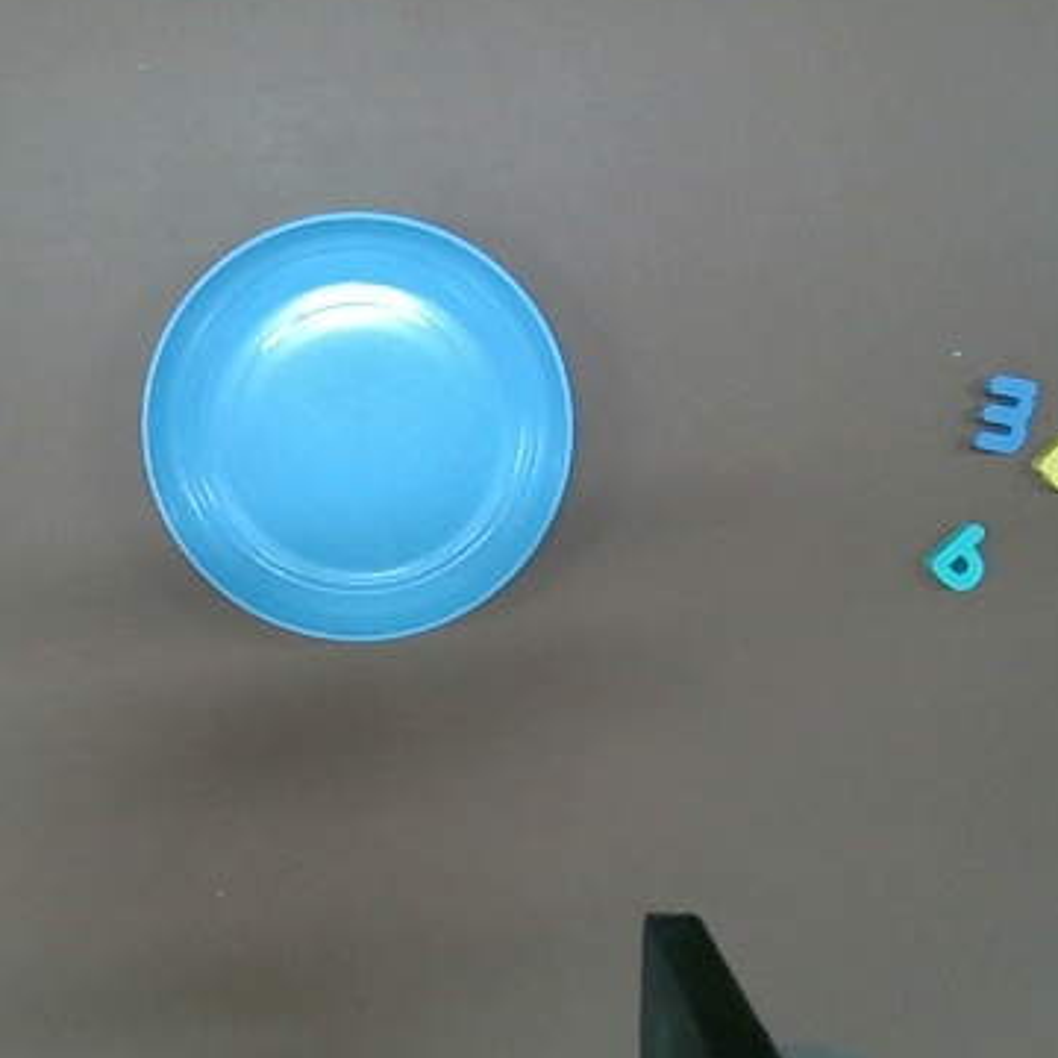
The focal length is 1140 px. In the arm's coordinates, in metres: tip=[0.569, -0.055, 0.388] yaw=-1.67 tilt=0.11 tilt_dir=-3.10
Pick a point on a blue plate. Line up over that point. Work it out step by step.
Blue plate: pixel (357, 392)
Where the gripper would land: (347, 482)
Error right in the picture ≈ 0.005 m
Error up in the picture ≈ 0.043 m
Picture right, in the arm's axes = (cos(yaw), sin(yaw)) = (cos(-1.67), sin(-1.67)) = (-0.099, -0.995)
Picture up, in the arm's axes = (-sin(yaw), cos(yaw)) = (0.995, -0.099)
Move = error right · picture right + error up · picture up = 0.005 · (-0.099, -0.995) + 0.043 · (0.995, -0.099) = (0.042, -0.009) m
Target = tip + move = (0.569, -0.055) + (0.042, -0.009) = (0.611, -0.064) m
Length of the move = √(0.042² + (-0.009)²) = 0.043 m
Lined up already (within 0.02 m)? 0.043 ≥ 0.02, so no
